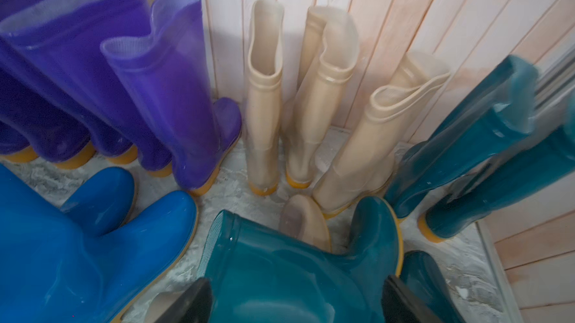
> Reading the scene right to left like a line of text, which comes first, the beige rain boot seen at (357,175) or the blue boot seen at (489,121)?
the blue boot
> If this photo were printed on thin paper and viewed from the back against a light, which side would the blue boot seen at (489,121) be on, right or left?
left
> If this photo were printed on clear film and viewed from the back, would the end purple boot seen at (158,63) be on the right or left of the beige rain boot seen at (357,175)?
right
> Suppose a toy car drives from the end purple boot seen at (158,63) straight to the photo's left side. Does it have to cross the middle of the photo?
no
